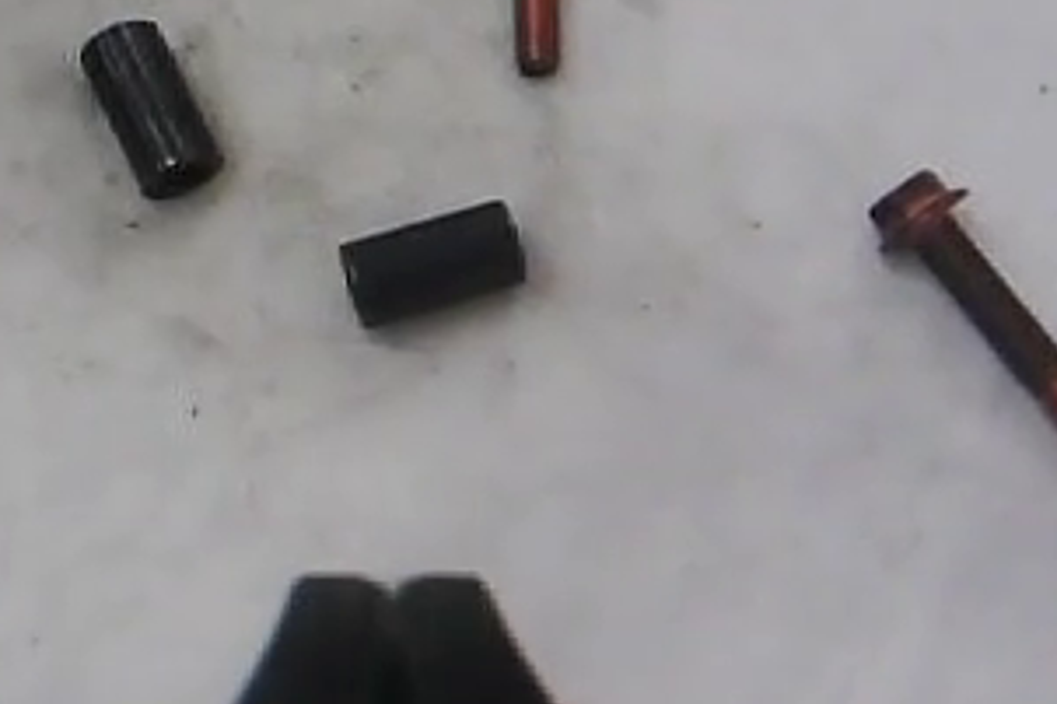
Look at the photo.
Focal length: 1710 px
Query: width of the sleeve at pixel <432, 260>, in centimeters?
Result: 1.7 centimeters
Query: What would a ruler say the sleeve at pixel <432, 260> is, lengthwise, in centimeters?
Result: 3.5 centimeters
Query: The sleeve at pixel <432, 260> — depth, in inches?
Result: 13.2 inches
